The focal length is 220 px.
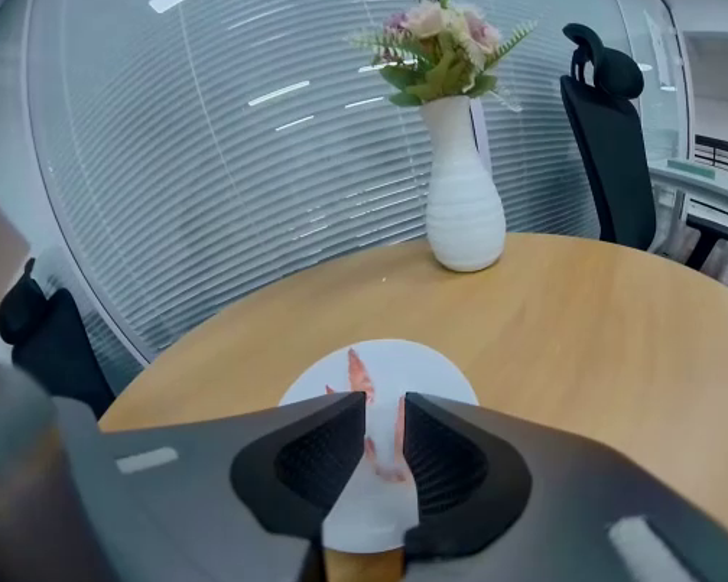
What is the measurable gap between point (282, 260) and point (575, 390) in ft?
1.699

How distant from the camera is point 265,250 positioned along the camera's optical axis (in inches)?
18.21

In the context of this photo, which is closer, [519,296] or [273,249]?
[519,296]

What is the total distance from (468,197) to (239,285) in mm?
506

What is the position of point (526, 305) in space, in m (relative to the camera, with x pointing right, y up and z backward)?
(0.161, -0.015, -0.182)

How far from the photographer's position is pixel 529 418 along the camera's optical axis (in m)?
0.107

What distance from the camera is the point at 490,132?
1.292 ft

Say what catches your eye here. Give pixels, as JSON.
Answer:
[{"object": "black office chair", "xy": [605, 139]}]

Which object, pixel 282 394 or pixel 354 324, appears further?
pixel 354 324

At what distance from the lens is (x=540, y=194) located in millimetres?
482

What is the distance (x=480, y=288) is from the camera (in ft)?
0.750

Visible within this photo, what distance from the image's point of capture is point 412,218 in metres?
0.477

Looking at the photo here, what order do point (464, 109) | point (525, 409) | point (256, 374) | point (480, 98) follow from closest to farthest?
point (525, 409) → point (464, 109) → point (256, 374) → point (480, 98)

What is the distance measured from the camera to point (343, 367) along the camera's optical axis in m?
0.185

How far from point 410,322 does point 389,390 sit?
85 mm

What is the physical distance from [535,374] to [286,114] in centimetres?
53.1

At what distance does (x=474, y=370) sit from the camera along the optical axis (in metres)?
0.152

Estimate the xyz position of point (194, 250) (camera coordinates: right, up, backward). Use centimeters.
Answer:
(-39.0, 9.0, -43.4)
